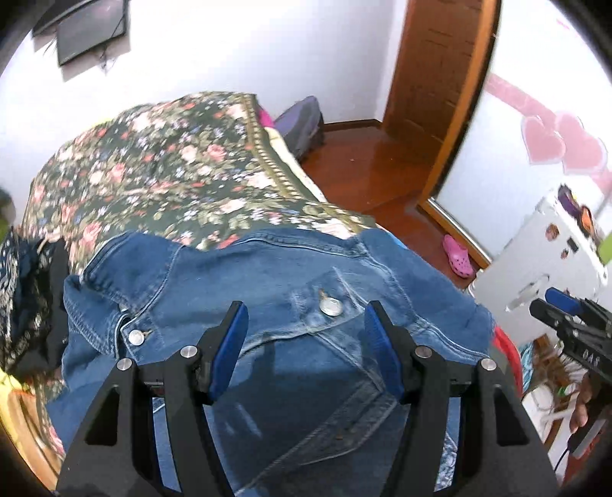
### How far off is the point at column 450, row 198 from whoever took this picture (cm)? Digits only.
100.9

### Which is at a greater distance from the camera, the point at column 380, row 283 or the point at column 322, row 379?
point at column 380, row 283

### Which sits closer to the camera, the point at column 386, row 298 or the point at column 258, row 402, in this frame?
point at column 258, row 402

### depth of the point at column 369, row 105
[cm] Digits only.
177.1

